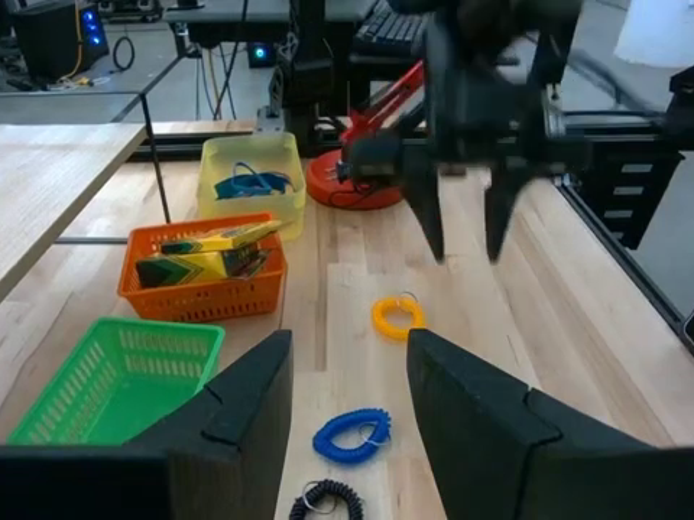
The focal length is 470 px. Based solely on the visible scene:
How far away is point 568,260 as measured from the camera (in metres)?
0.542

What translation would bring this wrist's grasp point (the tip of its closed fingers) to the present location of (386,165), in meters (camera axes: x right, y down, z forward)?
(0.029, -0.096, 0.269)

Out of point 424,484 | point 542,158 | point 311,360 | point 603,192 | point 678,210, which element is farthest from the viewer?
point 678,210

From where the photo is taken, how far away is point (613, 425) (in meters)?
0.370

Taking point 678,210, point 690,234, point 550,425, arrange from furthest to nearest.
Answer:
point 678,210 → point 690,234 → point 550,425

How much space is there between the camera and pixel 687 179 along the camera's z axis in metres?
2.707

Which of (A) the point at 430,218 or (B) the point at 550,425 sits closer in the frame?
(B) the point at 550,425

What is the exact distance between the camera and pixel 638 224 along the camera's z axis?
33.67 inches

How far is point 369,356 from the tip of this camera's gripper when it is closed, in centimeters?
31.9

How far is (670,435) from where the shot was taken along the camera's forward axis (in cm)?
36.4

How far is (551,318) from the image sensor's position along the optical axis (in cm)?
46.5

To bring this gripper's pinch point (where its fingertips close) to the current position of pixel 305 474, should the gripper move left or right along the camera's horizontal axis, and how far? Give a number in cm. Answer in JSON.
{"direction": "left", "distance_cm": 3.1}

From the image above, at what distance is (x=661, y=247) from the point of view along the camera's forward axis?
216.8 cm

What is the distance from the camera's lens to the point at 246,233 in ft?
1.428

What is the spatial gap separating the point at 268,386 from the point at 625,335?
461 millimetres

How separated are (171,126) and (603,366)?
2.535 feet

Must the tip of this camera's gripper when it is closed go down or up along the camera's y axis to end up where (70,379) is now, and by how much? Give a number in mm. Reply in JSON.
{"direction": "down", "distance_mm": 69}

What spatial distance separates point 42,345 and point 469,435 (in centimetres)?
46.5

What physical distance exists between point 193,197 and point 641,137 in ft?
2.297

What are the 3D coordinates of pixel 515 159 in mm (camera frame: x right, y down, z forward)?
(132, -79, 382)

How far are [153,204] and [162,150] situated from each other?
0.153m

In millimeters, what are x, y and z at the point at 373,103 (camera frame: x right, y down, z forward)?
(35, -213, 643)

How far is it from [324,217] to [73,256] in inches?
12.29

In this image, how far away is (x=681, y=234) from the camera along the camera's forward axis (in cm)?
225.6

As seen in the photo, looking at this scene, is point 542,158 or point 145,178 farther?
point 145,178

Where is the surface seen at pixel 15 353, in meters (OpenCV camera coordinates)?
(-0.311, 0.087, 0.411)

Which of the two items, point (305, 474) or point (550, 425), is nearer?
point (550, 425)
